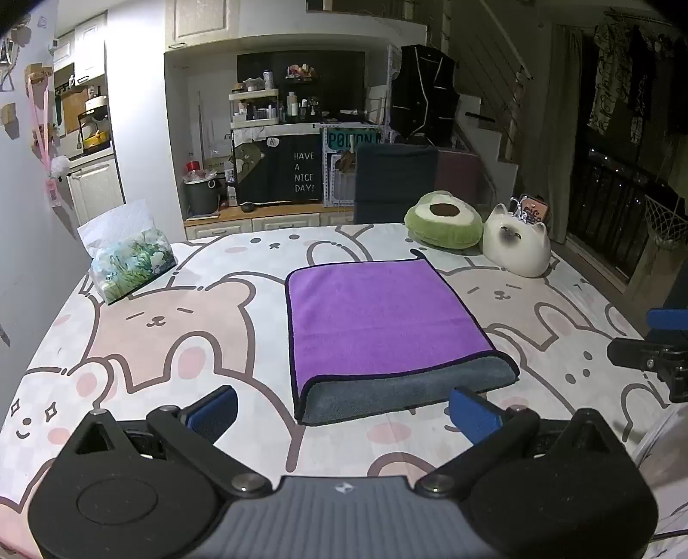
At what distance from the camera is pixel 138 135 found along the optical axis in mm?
1563

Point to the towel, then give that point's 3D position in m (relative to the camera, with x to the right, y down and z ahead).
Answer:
(382, 318), at (0.061, 0.006, 0.494)

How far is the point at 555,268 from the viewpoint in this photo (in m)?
0.660

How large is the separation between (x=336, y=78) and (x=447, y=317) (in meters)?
2.322

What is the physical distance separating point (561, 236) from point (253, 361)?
321.7 centimetres

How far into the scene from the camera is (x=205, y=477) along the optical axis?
2.39 inches

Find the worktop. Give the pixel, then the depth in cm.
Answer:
[180, 310], 50.3 cm

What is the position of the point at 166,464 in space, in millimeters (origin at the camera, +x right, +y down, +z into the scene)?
(-40, 34, 60)

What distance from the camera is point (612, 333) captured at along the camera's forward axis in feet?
1.566

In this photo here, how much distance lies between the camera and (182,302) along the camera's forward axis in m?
0.519

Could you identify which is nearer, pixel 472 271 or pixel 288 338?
pixel 288 338

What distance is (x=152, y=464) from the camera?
0.059 m

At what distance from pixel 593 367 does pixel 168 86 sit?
2452mm

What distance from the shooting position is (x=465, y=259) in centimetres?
66.1

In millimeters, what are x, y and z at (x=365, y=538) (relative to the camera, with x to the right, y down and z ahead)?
(4, 38, 45)

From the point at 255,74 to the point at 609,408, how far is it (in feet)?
8.633

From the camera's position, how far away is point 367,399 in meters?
0.363

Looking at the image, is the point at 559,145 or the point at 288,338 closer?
the point at 288,338

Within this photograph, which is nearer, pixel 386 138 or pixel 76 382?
pixel 76 382
